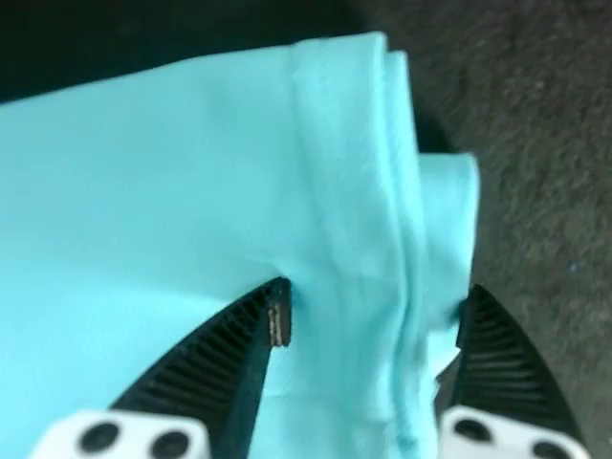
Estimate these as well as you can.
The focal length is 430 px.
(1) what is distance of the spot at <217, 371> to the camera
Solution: 92 millimetres
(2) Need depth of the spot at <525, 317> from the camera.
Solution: 147 millimetres
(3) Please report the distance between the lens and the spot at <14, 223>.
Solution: 124 millimetres
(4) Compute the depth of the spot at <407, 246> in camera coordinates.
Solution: 118 millimetres
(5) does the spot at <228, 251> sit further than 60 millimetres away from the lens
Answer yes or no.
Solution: yes
